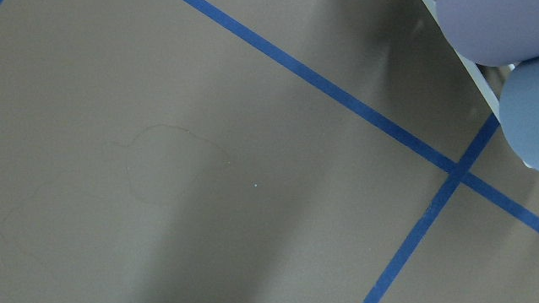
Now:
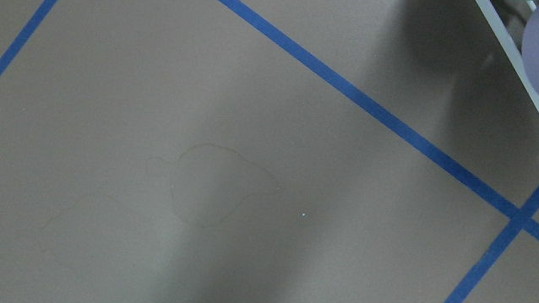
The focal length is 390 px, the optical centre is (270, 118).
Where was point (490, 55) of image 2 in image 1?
[420, 21]
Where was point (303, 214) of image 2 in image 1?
[255, 185]
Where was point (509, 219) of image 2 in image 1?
[447, 174]
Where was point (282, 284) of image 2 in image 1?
[239, 253]
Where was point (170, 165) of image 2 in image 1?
[124, 148]
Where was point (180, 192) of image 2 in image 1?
[136, 173]
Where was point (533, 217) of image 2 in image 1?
[470, 170]
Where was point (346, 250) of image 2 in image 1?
[298, 215]
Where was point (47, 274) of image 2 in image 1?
[11, 264]
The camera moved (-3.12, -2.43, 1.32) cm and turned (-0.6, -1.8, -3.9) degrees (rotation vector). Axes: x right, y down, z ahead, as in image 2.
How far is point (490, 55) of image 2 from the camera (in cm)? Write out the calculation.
Same point in image 1: (420, 21)
Lens distortion: small
With the camera's turn undone = (420, 21) rotated by (0.6, 1.8, 3.9) degrees = (441, 26)
Shift in x = 441 - 490 = -49 px
Pixels from centre = 441 - 270 = 171 px
Depth = (focal length * move right - pixels from centre * move ahead) / shift = (390 * (-3.12) - 171 * 1.32) / (-49) = (-1216.8 - 225.72) / (-49) = -1442.52 / (-49) = 29.4 cm
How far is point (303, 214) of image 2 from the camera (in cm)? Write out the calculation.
Same point in image 1: (255, 185)
Lens distortion: small
With the camera's turn undone = (255, 185) rotated by (0.6, 1.8, 3.9) degrees = (263, 180)
Shift in x = 263 - 303 = -40 px
Pixels from centre = 263 - 270 = -7 px
Depth = (focal length * move right - pixels from centre * move ahead) / shift = (390 * (-3.12) - (-7) * 1.32) / (-40) = (-1216.8 - (-9.24)) / (-40) = -1207.56 / (-40) = 30.2 cm
